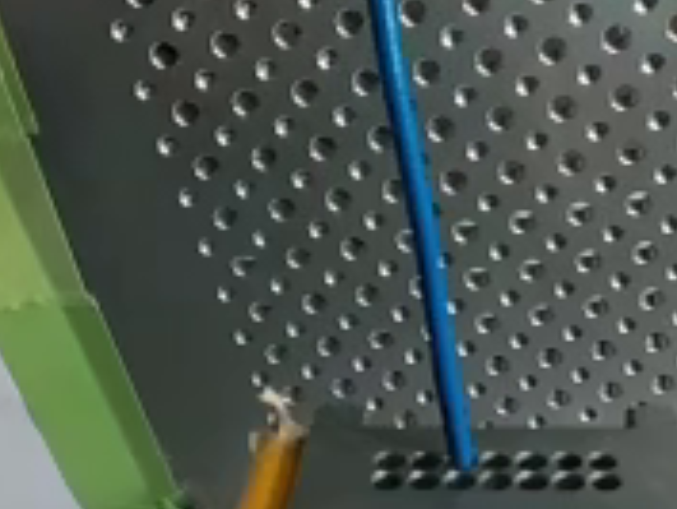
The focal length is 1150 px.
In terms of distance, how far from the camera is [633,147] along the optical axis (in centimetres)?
37.2

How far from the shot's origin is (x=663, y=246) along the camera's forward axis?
390 millimetres

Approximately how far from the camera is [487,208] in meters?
0.391

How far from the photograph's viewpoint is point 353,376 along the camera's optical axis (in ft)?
1.433

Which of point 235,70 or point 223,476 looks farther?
point 223,476

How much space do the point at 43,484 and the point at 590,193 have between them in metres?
0.258

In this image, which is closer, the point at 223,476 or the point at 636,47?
the point at 636,47

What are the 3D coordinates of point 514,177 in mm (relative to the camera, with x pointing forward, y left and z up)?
(386, -59, 26)

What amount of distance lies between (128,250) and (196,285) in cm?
2.6

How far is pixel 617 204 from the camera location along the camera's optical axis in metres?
0.383

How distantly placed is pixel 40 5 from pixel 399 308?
0.155m

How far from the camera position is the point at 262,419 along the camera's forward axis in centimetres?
45.4

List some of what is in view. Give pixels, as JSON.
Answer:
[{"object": "blue cable", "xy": [407, 135]}]

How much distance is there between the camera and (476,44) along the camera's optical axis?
0.359 m

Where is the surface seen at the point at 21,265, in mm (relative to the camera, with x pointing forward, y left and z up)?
(425, 111, -4)

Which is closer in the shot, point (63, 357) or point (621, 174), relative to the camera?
point (621, 174)

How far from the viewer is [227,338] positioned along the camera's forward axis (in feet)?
1.421

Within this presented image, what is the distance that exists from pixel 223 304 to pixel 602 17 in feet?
0.558
